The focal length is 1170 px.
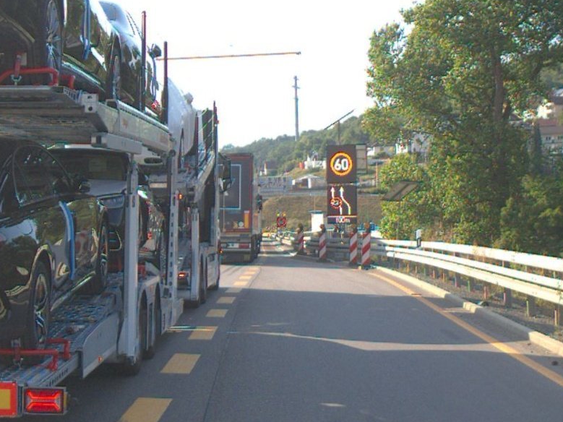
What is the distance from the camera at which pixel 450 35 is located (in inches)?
3142

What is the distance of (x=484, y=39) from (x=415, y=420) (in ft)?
243

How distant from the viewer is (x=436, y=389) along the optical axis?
413 inches

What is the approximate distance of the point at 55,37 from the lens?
7917mm

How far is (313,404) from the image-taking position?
9.51 m

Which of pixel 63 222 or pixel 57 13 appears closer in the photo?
pixel 57 13

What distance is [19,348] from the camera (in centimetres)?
722

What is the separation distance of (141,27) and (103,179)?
2154 mm

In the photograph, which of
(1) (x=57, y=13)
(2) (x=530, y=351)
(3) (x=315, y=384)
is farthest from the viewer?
(2) (x=530, y=351)

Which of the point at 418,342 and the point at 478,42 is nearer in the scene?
the point at 418,342

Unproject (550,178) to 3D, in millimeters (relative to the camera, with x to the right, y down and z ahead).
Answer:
(18010, -2070, 79871)

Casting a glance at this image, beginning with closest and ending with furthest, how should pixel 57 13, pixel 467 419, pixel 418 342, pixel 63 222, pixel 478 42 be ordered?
1. pixel 57 13
2. pixel 467 419
3. pixel 63 222
4. pixel 418 342
5. pixel 478 42

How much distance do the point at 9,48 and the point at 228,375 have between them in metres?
4.83

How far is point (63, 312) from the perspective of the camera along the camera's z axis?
980 centimetres

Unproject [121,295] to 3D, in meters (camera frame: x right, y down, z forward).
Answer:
(-1.42, 0.72, 10.26)

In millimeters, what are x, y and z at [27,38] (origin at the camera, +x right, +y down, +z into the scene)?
(-1657, -1074, 7545)

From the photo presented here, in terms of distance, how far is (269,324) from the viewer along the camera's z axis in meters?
17.0

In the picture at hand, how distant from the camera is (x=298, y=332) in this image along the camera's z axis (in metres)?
15.6

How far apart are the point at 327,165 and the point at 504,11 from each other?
2992cm

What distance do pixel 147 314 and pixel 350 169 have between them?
137 ft

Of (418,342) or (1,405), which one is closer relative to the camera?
(1,405)

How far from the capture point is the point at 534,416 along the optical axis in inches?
355

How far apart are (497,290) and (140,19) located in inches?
520
